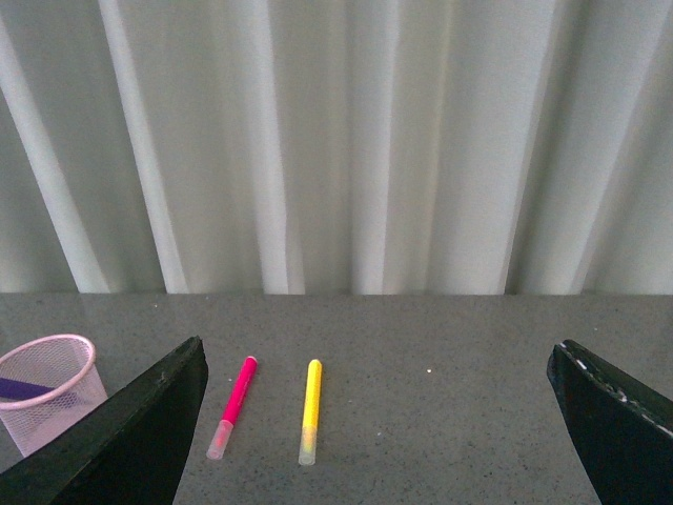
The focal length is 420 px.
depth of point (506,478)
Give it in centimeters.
~38.0 cm
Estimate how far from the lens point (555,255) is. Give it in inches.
~24.8 in
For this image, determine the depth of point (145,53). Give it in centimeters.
~48.1 cm
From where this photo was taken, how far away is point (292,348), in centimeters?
~54.4 cm
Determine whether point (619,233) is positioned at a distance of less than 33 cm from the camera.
No
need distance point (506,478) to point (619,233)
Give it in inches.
~17.6 in
